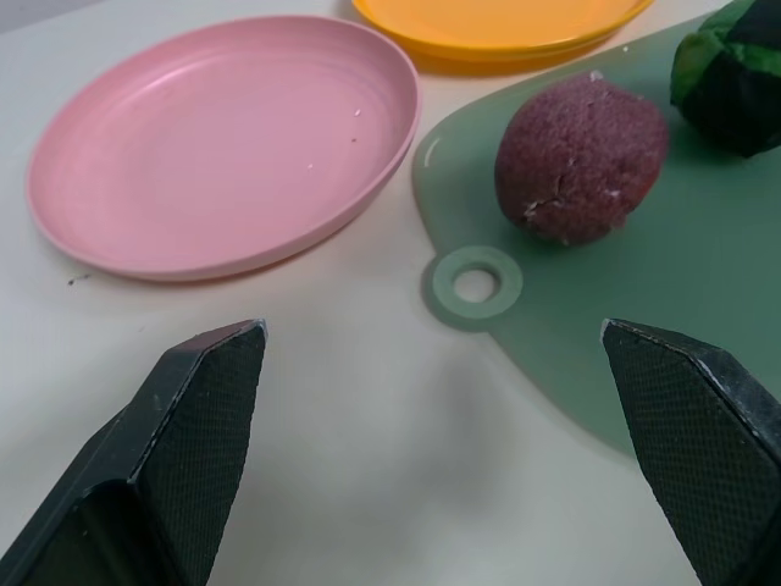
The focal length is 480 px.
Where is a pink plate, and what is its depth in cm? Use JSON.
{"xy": [220, 147], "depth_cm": 26.1}
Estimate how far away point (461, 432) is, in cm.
15.9
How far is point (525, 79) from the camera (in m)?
0.264
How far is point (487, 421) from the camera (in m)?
0.160
